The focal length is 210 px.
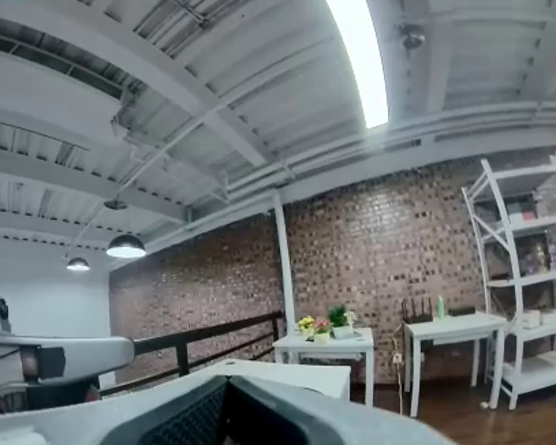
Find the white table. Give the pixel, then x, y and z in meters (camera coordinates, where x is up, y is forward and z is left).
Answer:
[305, 377], at (-0.718, 0.817, -0.164)

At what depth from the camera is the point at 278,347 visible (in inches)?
60.04

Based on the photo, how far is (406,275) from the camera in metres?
2.044

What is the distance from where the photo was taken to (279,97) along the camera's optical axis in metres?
1.992

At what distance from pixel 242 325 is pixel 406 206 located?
2.129 m

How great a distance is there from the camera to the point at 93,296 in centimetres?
398.5

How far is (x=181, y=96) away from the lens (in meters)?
1.414

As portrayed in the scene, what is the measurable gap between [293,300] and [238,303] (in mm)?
876

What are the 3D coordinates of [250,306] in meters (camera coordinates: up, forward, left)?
(-1.141, 2.646, 0.349)

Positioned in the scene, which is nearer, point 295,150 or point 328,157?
point 328,157

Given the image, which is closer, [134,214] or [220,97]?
[220,97]

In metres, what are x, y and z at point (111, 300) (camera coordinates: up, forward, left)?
(-2.061, 4.364, 4.721)

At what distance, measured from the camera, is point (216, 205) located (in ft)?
11.430

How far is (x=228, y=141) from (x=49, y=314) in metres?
5.743

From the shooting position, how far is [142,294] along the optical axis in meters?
3.732

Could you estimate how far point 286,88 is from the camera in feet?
6.234

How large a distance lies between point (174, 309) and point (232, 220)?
1999 millimetres

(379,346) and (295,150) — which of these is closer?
(379,346)
